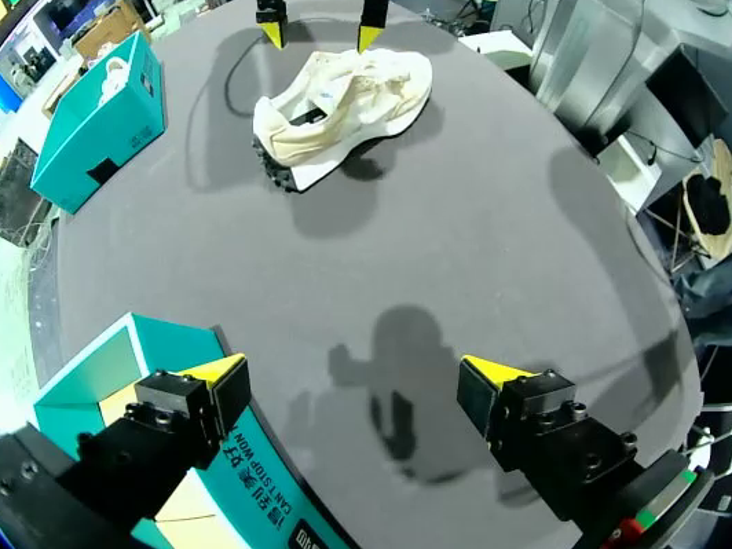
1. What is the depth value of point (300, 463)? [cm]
27.2 centimeters
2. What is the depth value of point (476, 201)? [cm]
33.9 centimeters
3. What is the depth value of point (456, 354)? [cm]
29.6 centimeters
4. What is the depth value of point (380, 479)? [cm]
26.4 centimeters
